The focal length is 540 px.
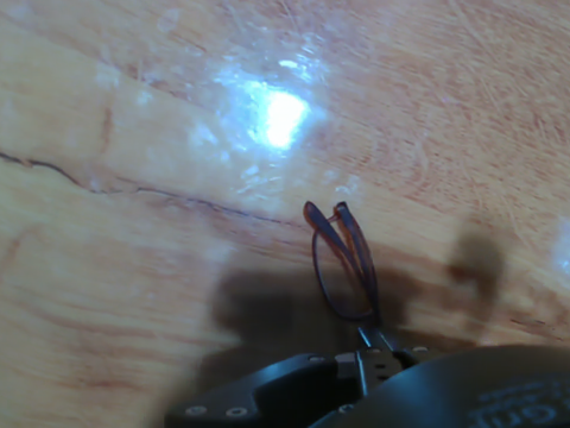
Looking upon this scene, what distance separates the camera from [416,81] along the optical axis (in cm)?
25.7

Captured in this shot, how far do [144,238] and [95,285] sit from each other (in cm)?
3.2

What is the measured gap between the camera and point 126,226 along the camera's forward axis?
253mm

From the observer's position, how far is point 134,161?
0.251m

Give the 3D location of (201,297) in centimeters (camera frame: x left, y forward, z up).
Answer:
(4.0, 25.6, -4.0)

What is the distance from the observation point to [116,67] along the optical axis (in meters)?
0.249

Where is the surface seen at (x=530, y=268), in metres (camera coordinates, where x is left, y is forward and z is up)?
(-0.121, 0.265, -0.027)

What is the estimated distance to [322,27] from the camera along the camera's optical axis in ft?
0.832

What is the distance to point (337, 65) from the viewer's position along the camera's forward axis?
0.836 feet

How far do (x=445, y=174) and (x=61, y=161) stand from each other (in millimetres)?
182

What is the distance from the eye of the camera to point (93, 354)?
0.835 ft

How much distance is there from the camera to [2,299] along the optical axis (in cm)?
25.1

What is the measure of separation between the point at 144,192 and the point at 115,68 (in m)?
0.058

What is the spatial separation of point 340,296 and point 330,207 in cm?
4.4

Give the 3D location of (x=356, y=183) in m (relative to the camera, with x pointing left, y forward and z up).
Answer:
(-0.035, 0.258, 0.015)

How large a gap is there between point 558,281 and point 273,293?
141 millimetres

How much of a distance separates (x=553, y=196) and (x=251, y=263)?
0.152 meters

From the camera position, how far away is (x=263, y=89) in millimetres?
253
